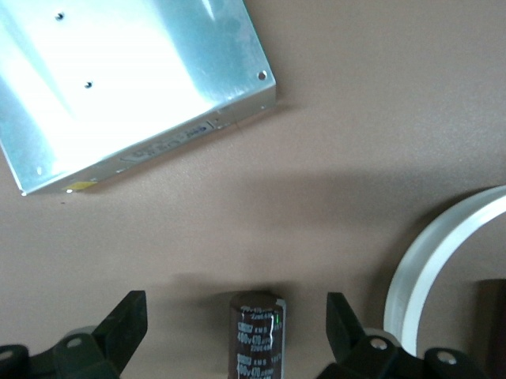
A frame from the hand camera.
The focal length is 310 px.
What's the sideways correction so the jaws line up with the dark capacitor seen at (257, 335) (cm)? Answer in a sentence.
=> The arm's lateral step to align the jaws with the dark capacitor seen at (257, 335) is 1.1 cm right.
